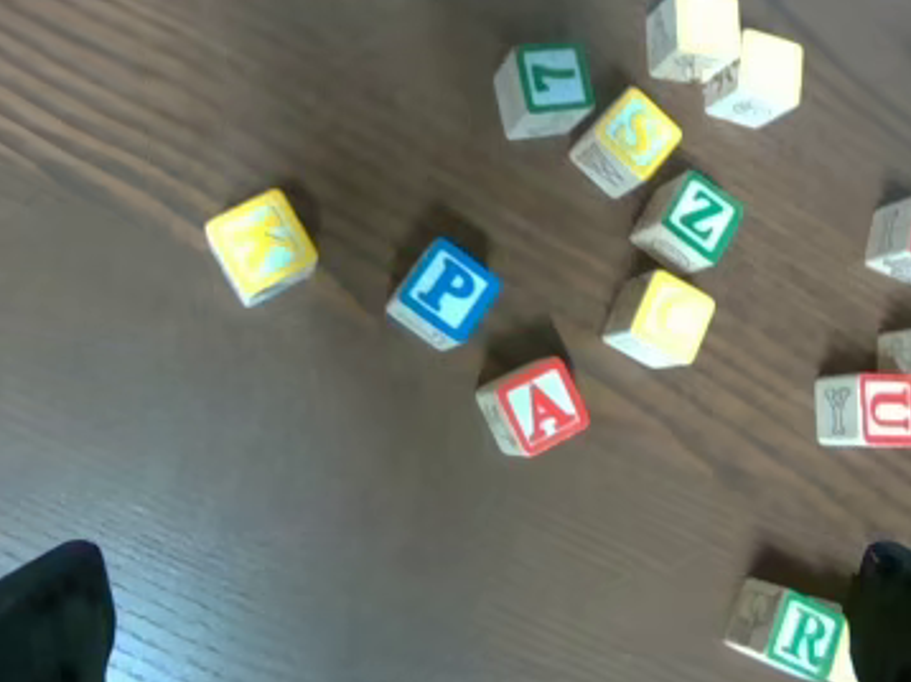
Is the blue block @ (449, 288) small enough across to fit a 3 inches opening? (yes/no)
Yes

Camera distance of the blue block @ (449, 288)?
Approx. 12.3 inches

